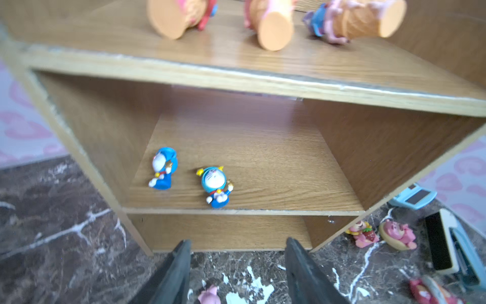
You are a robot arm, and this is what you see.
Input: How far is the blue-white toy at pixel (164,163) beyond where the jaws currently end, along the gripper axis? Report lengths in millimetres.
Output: roughly 112 millimetres
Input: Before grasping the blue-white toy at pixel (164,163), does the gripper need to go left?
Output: yes
